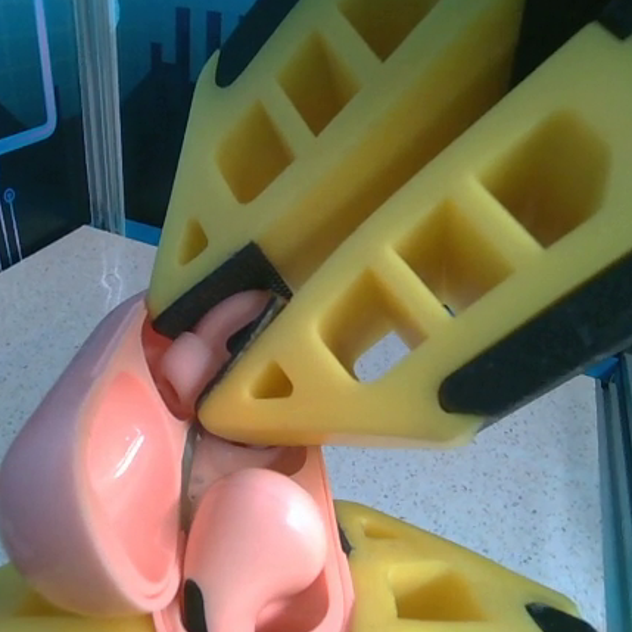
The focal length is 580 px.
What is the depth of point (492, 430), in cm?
55.1
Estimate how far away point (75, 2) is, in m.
0.72
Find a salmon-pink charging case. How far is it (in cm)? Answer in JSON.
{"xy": [87, 491], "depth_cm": 5.3}
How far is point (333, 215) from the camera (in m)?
0.07
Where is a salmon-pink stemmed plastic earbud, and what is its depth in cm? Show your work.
Pixel: (258, 545)
Edge pixels: (184, 557), (324, 557)
Size in pixels = 324 - 184 = 140 px
Real size ≈ 1.5 cm
Distance = focal length * real size / size in pixels = 580 * 1.5 / 140 = 6.2 cm
